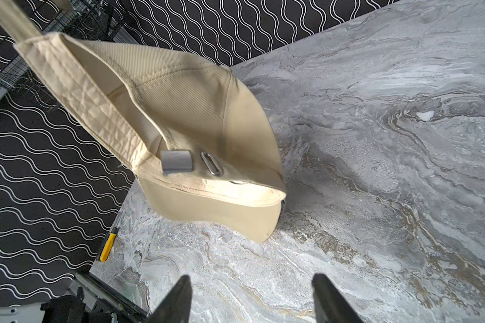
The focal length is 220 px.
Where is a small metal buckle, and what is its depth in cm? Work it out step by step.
Pixel: (209, 159)
Opposite edges: (204, 152), (219, 176)
Size in the image = sqrt((219 - 204)^2 + (176 - 152)^2) = 28 px
True size ≈ 2.5 cm
Depth = focal length * true size / size in the image = 220 * 2.5 / 28 = 19.6 cm
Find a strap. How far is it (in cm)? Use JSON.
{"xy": [21, 28], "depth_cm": 13.5}
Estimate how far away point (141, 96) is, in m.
0.17
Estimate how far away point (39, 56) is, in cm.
14.3
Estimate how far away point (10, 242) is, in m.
0.57
